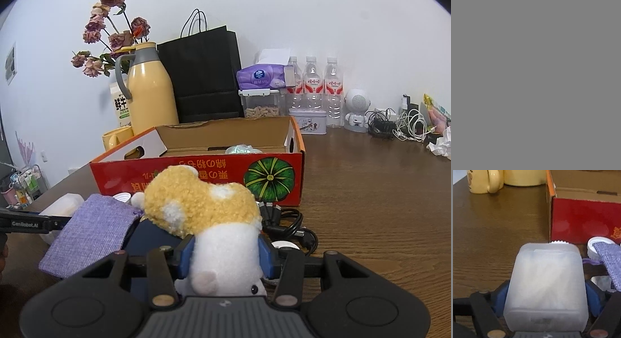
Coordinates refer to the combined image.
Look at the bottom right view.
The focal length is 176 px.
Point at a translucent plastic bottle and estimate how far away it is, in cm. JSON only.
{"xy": [547, 285], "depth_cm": 12.4}
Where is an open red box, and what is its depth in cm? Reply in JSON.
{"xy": [620, 222], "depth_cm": 22.6}
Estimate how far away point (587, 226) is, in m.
0.230
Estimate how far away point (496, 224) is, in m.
0.288
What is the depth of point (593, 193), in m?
0.426
